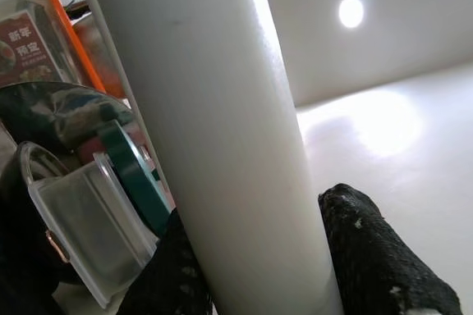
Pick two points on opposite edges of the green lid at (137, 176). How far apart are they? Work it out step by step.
Physical size ≈ 6.2 cm
Edges: (122, 185), (149, 171)
Size in the image = √((149 - 122)² + (185 - 171)²) = 30 px
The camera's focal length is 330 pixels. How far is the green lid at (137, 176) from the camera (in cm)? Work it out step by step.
Depth = focal length × physical size / size in the image = 330 × 6.2 / 30 = 68.2 cm
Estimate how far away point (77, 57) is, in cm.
94.3
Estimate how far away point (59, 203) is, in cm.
64.4
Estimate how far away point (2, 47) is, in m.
0.892
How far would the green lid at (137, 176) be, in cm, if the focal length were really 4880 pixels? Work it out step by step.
Depth = focal length × physical size / size in the image = 4880 × 6.2 / 30 = 1008.5 cm
